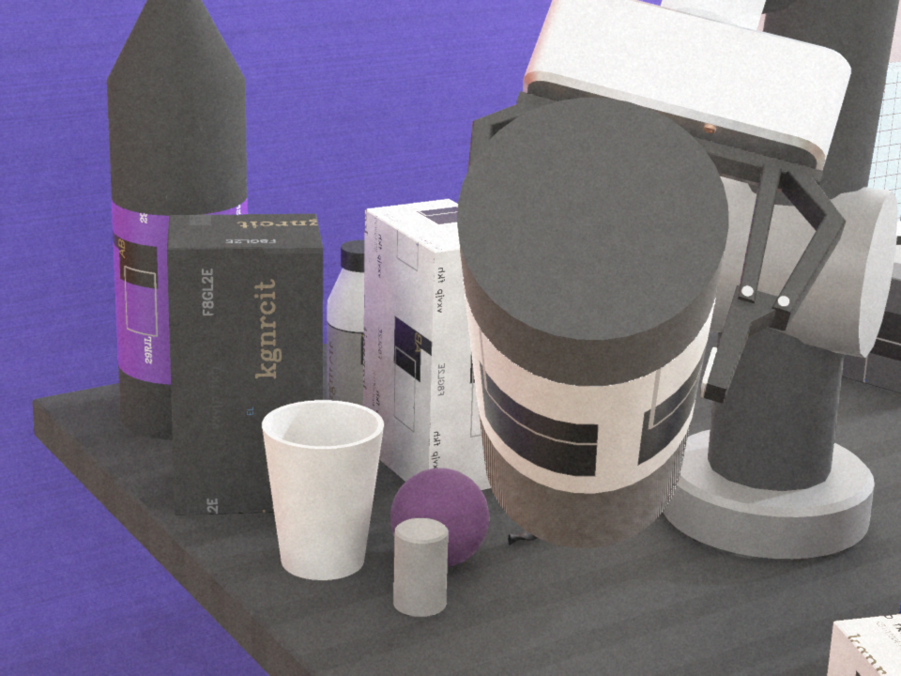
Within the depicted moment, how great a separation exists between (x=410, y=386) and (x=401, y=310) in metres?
0.047

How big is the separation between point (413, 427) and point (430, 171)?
448mm

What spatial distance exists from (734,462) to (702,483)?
0.074 feet

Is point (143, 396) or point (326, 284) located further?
point (326, 284)

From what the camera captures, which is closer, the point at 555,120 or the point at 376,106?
the point at 555,120

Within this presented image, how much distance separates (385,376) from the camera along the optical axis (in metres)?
1.124

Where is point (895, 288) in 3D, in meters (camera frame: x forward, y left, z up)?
(1.266, -0.319, 0.035)

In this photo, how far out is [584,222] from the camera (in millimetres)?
572

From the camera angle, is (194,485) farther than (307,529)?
Yes

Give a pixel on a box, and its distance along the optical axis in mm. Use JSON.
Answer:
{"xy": [419, 342], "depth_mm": 1072}

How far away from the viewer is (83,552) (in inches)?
56.52

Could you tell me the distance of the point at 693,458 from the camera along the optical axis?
42.64 inches

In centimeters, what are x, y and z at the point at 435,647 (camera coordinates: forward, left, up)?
(93.3, 0.8, -16.3)

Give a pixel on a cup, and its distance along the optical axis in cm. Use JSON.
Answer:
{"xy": [323, 483], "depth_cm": 96.9}

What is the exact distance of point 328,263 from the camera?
147.5cm

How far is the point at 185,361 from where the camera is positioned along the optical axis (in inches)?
40.71

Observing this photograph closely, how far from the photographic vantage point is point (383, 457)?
3.758 feet

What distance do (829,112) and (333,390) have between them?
0.521 meters

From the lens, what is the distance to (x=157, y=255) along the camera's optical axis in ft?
3.701
